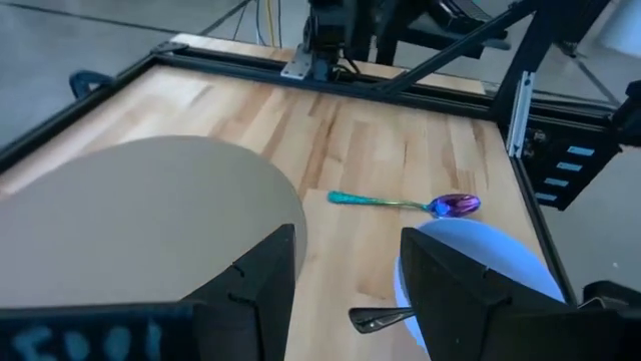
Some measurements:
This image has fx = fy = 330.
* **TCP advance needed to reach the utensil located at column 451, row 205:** 30.1 cm.
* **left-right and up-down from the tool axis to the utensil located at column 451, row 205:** Right 16.0 cm, down 12.0 cm.
